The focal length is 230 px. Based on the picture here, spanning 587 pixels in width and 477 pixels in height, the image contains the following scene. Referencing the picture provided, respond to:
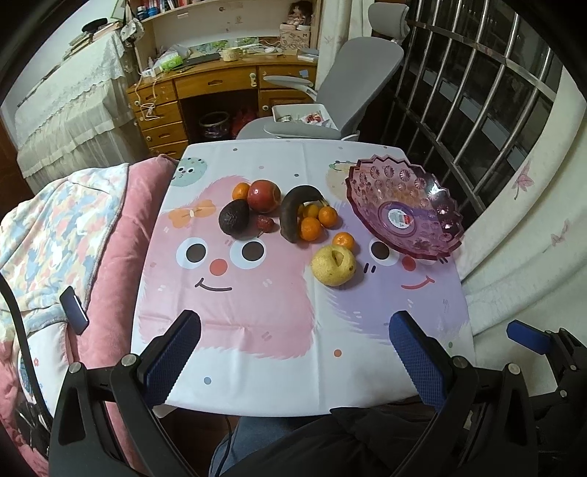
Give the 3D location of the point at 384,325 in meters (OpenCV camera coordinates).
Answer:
(0.159, 0.132, 0.350)

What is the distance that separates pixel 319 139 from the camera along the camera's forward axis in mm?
599

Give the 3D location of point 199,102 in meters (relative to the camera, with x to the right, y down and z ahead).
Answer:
(-0.693, -1.096, 1.325)

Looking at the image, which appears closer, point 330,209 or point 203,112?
point 330,209

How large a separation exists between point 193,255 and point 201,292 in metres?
0.079

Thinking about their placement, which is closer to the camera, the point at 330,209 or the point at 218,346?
the point at 218,346

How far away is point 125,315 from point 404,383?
0.687 meters

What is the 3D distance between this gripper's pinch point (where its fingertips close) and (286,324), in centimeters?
23.5

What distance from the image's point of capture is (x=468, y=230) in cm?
36.5

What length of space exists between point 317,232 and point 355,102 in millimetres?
530

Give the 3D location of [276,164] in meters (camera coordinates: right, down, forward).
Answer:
(-0.038, -0.211, 0.535)

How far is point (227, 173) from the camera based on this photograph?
0.516 metres

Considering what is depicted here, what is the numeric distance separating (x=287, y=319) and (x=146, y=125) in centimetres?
151.8

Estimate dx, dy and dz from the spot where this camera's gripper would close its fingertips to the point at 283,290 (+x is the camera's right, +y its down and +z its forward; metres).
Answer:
(-0.014, 0.035, 0.247)

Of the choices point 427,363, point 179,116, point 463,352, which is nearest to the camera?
point 427,363

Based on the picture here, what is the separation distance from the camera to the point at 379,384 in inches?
11.78

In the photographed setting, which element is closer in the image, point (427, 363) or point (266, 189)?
point (427, 363)

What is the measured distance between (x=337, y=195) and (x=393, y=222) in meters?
0.140

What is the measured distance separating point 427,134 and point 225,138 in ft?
4.559

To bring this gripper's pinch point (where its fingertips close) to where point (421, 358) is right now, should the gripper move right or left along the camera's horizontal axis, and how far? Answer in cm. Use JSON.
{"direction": "right", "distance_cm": 5.3}

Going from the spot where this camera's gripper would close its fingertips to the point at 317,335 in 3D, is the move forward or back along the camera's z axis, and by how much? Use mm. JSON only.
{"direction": "forward", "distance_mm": 211}

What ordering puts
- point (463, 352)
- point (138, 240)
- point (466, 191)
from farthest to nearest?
point (138, 240), point (466, 191), point (463, 352)

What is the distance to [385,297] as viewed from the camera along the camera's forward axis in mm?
376

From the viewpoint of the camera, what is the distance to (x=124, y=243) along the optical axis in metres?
0.560

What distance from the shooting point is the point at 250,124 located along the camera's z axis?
0.978m

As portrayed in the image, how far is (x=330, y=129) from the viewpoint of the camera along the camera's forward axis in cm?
61.1

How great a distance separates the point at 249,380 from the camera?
302 mm
